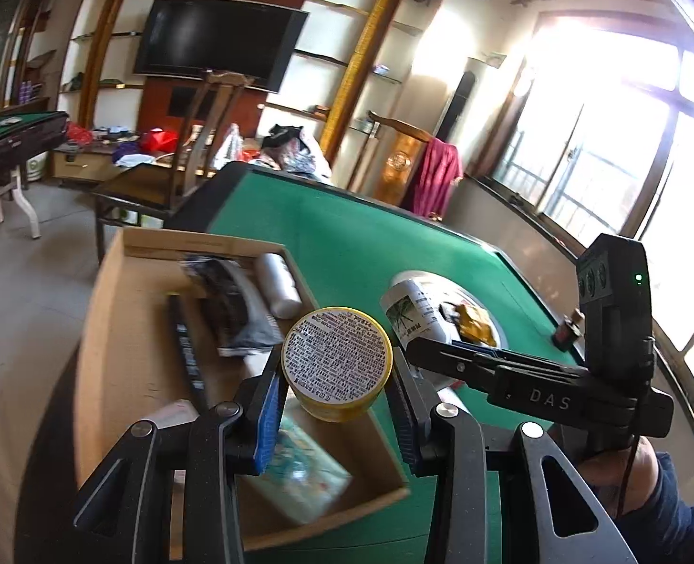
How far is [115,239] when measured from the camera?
0.227m

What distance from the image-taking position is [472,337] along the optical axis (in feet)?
1.327

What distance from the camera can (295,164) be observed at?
5.941 feet

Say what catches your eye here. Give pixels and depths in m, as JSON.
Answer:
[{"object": "cardboard box", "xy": [115, 356], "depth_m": 0.181}, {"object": "yellow tin", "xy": [337, 363], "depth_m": 0.097}]

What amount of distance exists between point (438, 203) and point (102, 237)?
5.248 ft

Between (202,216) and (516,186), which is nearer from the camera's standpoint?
(202,216)

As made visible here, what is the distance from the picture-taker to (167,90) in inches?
63.88

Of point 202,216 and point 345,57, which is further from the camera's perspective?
point 345,57

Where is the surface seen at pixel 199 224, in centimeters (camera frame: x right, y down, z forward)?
(-22.2, -8.8, 39.9)

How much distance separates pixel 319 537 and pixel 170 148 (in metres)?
2.254

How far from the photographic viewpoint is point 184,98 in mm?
1700

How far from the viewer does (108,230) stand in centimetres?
127.6

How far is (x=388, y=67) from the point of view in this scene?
1.760 meters

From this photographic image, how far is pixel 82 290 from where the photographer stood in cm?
96.1

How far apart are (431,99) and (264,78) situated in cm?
123.6

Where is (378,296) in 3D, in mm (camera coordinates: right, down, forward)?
(47, 20, 430)

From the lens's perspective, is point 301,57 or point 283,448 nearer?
point 283,448

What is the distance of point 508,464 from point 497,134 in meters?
2.416
